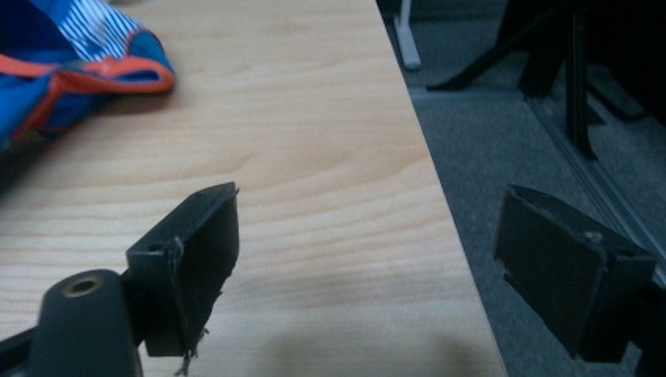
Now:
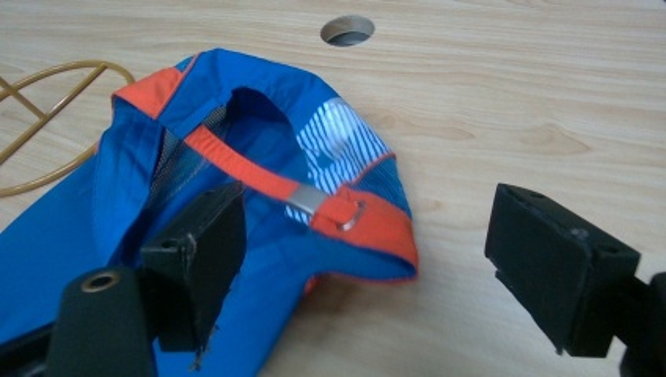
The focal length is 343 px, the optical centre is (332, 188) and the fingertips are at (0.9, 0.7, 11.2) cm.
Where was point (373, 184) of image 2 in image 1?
[136, 53]
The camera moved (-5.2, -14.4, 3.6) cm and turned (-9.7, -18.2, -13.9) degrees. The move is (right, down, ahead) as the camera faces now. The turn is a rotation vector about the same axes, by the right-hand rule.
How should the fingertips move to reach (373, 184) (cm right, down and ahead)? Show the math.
Same point in image 1: (136, 53)
Lens distortion: small
Without the rotation = (136, 53) rotated by (9.7, 18.2, 13.9) degrees = (293, -31)
Disparity in y = -31 - 184 = -215 px
Pixels from centre = -31 - 188 = -219 px
Depth = (focal length * move down - pixels from centre * move ahead) / disparity = (343 * (-14.4) - (-219) * 3.6) / (-215) = (-4939.2 - (-788.4)) / (-215) = -4150.8 / (-215) = 19.3 cm
Right of the camera = (x - centre x) * depth / focal length = (373 - 332) * 19.3 / 343 = 2.3 cm
Down from the camera = (y - centre y) * depth / focal length = (184 - 188) * 19.3 / 343 = -0.2 cm
From the fingertips = (right, down, depth) - fingertips = (2.3, -0.2, 19.3) - (0.9, 0.7, 11.2) = (1.4, -0.9, 8.1) cm
Between the fingers? no
